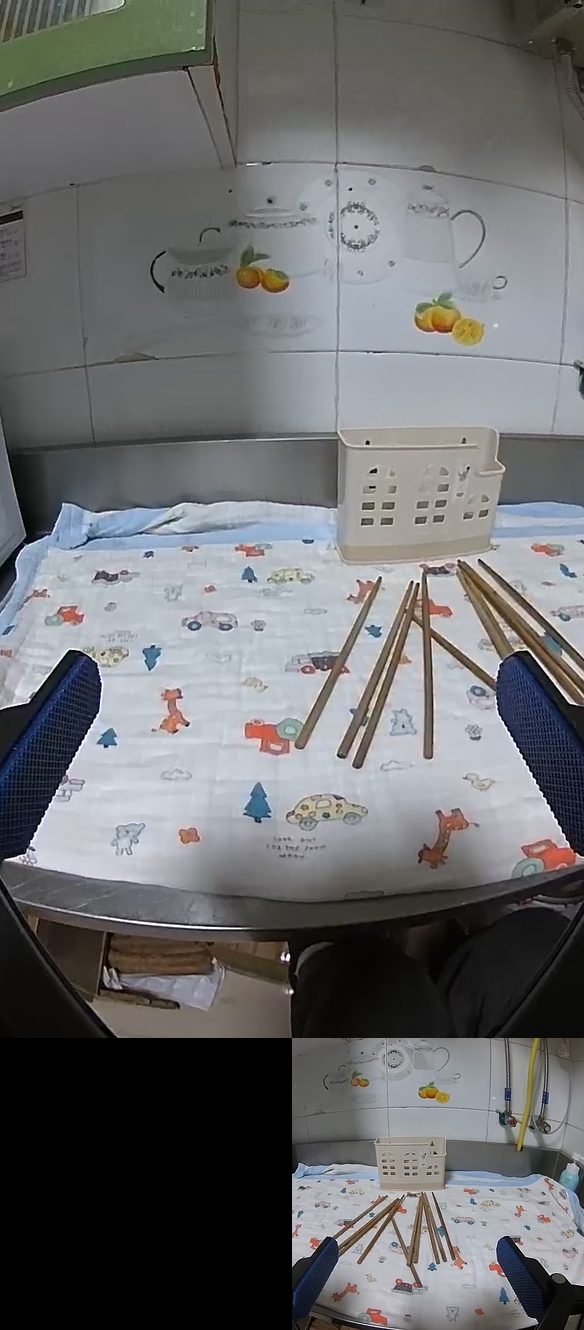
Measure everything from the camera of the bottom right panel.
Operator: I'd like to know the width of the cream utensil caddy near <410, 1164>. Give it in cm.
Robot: 18.9 centimeters
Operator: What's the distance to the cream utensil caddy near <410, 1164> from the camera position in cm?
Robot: 53.0 centimeters
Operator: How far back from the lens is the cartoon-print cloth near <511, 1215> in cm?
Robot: 45.2 centimeters
